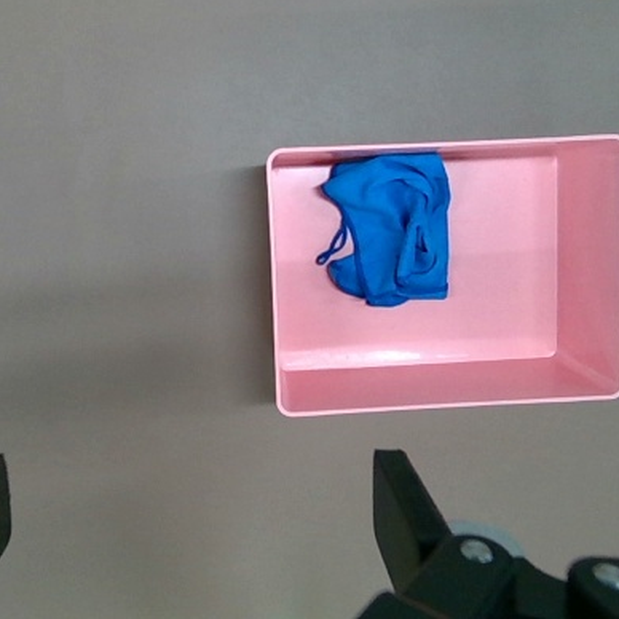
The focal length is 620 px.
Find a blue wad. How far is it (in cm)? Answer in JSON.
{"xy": [396, 251], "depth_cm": 61.8}
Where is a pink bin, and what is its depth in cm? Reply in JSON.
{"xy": [436, 385], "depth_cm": 61.6}
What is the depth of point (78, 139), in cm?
63.8
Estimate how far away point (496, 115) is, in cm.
64.0
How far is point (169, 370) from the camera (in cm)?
66.4
